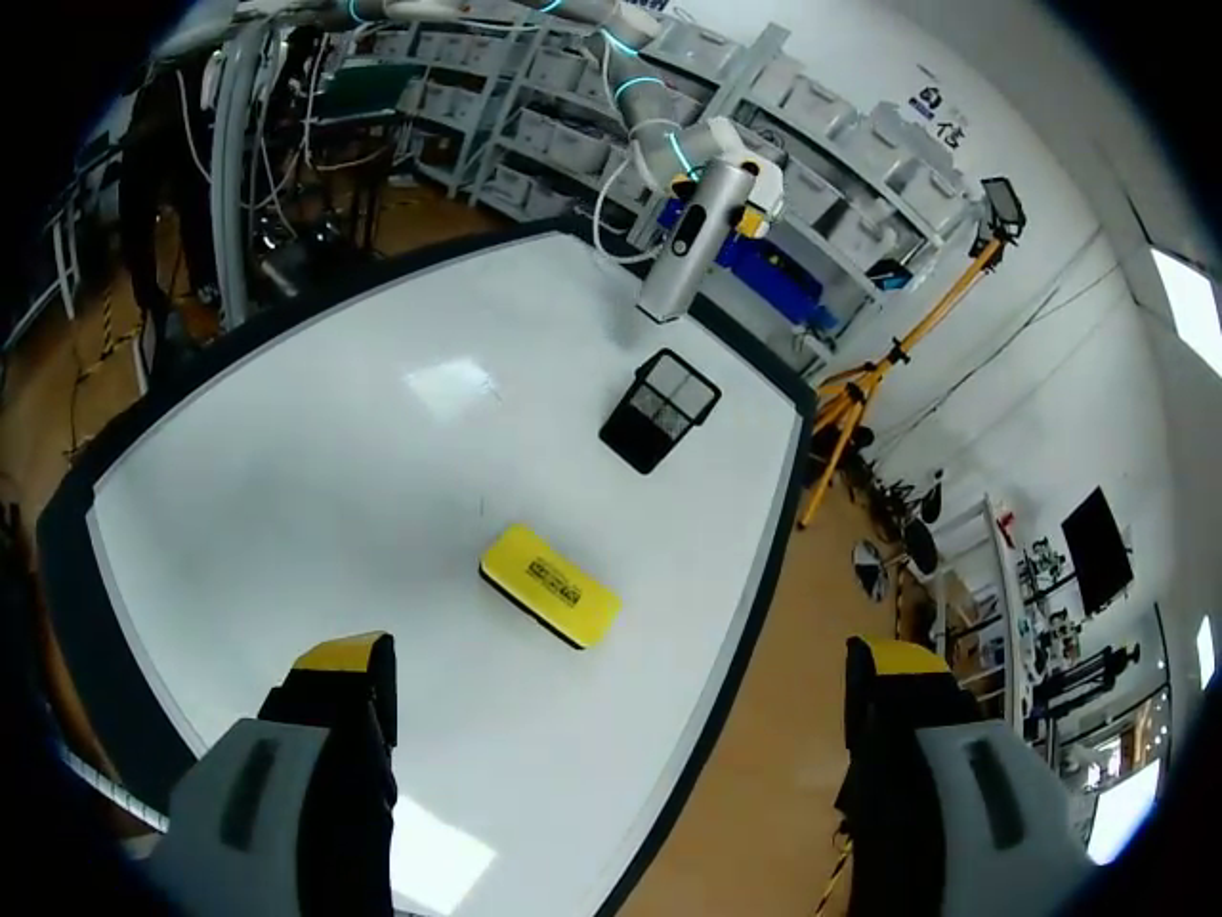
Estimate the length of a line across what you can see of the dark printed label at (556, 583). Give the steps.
True size ≈ 4.4 cm
Edge pixels: (533, 562), (576, 601)
Size in pixels = √((576 − 533)² + (601 − 562)²) = 58 px
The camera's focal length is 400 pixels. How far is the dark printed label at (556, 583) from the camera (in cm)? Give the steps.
Depth = focal length × true size / size in pixels = 400 × 4.4 / 58 = 30.3 cm
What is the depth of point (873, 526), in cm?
212.4
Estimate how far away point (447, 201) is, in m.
2.086
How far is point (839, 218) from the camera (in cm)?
132.7
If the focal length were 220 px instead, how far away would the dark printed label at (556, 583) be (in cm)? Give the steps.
Depth = focal length × true size / size in pixels = 220 × 4.4 / 58 = 16.7 cm
